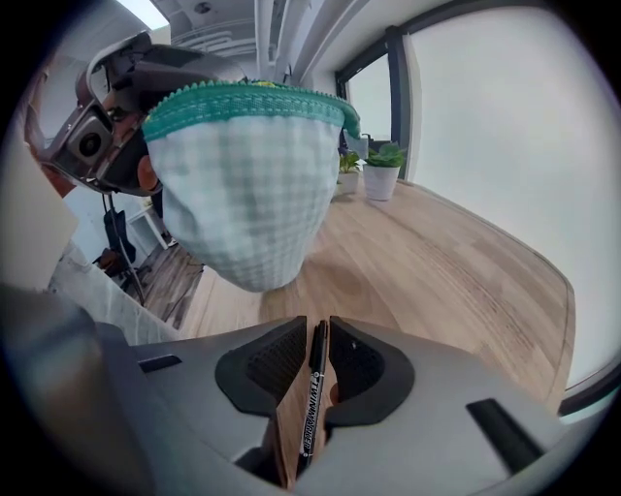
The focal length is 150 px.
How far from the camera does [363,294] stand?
164 mm

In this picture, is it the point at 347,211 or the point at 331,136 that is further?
the point at 347,211

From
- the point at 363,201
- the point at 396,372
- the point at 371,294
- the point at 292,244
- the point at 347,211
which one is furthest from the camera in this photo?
the point at 363,201

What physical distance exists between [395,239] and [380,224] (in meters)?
0.061

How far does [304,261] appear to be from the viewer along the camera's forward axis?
0.221m

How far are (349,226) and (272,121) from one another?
0.248 m

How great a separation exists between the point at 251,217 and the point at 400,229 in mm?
274

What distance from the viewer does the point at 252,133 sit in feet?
0.220

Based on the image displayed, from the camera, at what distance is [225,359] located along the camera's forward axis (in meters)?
0.036

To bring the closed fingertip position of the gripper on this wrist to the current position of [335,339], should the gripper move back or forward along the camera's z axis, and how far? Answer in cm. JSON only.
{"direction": "back", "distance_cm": 3.1}

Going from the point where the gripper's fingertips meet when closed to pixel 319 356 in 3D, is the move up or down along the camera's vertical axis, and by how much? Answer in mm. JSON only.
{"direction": "down", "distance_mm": 40}

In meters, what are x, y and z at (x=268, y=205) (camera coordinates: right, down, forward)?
(-0.034, -0.028, 0.099)

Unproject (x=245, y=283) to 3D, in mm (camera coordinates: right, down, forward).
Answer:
(-67, 36, 128)

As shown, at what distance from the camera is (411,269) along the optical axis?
183 mm

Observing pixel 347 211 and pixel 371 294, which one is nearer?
pixel 371 294

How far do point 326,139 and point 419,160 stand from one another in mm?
1088

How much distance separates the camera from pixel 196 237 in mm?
84

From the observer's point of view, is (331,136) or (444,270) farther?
(444,270)

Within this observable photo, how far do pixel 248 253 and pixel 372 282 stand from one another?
0.146 metres

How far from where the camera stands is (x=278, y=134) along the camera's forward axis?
75 millimetres

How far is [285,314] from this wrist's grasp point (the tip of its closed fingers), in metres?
0.057

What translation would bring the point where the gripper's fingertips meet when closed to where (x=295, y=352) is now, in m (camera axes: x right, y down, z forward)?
(-0.004, 0.004, -0.039)

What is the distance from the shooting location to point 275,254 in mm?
123

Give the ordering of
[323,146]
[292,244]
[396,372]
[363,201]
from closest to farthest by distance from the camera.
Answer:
[396,372] → [323,146] → [292,244] → [363,201]

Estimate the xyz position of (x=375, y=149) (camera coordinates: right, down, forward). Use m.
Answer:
(0.528, -0.843, 1.099)

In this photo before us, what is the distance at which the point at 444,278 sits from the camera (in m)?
0.160

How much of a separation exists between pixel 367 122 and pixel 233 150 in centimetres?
161.6
